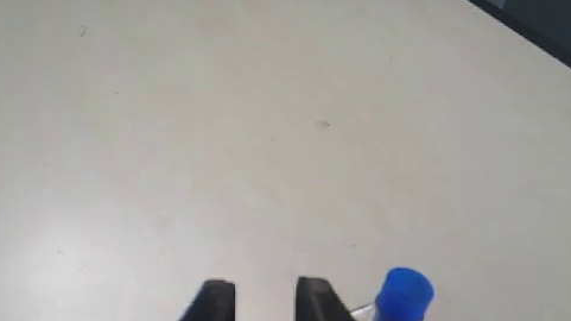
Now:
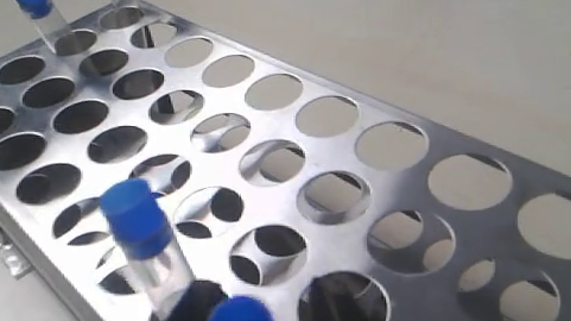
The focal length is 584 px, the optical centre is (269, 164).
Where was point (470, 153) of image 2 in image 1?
out of view
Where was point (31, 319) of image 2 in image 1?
out of view
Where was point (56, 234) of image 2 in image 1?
out of view
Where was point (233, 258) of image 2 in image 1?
out of view
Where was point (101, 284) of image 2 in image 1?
out of view
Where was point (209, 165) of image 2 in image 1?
out of view
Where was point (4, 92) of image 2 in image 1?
out of view
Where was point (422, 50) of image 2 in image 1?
out of view
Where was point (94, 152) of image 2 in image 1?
out of view
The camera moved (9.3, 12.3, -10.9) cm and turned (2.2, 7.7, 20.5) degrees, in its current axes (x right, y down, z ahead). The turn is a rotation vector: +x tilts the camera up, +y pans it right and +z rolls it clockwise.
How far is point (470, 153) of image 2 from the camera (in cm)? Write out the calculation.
Same point in image 1: out of view, so can't triangulate
Depth by eye ~ 16.6 cm
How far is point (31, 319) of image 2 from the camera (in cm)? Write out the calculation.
Same point in image 1: out of view, so can't triangulate
Depth by eye ~ 25.7 cm
